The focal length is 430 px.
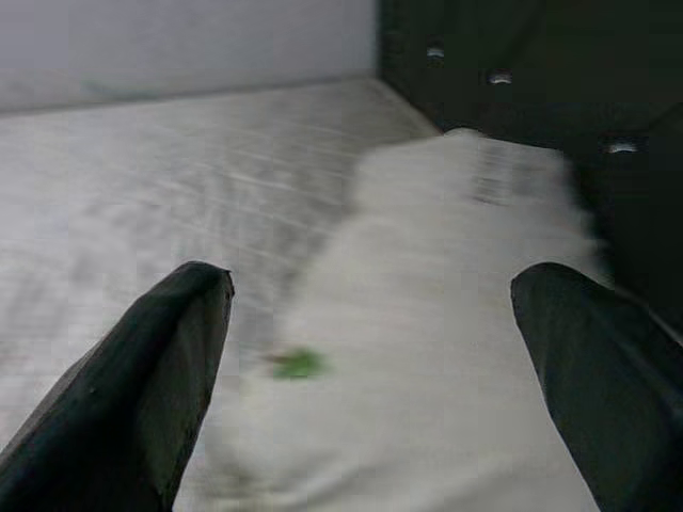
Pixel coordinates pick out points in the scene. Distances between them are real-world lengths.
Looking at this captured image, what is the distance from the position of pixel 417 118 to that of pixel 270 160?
386 millimetres

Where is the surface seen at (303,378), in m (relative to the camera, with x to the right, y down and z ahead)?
(-0.029, 0.097, 0.336)

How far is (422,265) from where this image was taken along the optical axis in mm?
386

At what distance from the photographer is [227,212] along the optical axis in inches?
30.20

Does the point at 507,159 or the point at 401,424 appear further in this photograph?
the point at 507,159

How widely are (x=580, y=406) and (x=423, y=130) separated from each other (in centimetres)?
99.1

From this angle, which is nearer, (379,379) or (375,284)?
(379,379)

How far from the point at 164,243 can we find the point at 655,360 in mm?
715

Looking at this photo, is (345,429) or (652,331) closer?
(652,331)

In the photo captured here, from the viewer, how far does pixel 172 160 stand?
936mm

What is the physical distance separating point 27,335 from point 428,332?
0.518 metres

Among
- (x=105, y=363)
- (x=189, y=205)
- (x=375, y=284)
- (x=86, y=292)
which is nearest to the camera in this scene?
(x=105, y=363)

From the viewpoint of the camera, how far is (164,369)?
67mm

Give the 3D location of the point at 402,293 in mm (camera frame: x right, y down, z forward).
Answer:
(52, 35, 367)

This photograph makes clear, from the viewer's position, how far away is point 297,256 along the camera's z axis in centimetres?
66.2

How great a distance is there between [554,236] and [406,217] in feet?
0.480

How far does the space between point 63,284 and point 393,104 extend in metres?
0.868

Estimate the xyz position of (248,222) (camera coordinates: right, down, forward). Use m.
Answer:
(-0.158, -0.051, 0.740)

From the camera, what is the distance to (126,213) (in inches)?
30.60

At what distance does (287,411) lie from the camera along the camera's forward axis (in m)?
0.324

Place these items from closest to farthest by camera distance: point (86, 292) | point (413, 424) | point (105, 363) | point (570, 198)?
point (105, 363), point (413, 424), point (570, 198), point (86, 292)

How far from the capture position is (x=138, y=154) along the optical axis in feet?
3.185

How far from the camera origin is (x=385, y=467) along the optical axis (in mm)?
290
